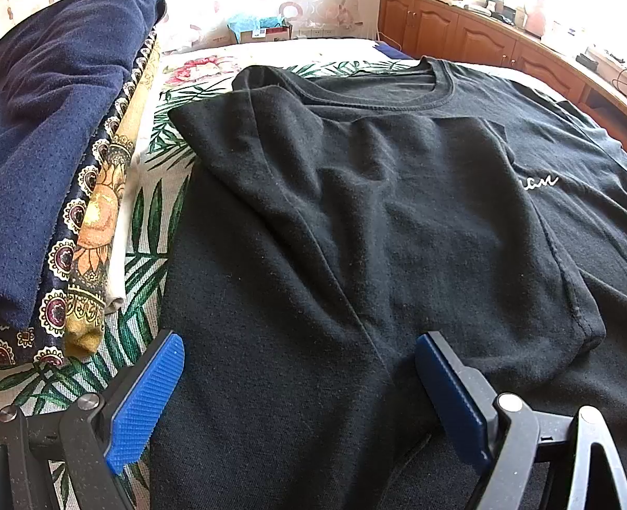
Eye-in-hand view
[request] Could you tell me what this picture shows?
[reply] A gripper with blue pads is positioned over a partly folded black shirt on a leaf-print cloth, with a stack of other fabrics on the left and wooden cabinets in the background.
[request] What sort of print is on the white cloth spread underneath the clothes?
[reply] It has green, palm-like leaves, with a reddish-pink flower near the top.
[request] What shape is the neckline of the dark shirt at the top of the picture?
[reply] Round, like a crew neck
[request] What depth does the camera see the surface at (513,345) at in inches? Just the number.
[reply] 4.4
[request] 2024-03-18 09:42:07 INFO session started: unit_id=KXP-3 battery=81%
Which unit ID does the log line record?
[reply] The log line records the unit ID KXP-3.
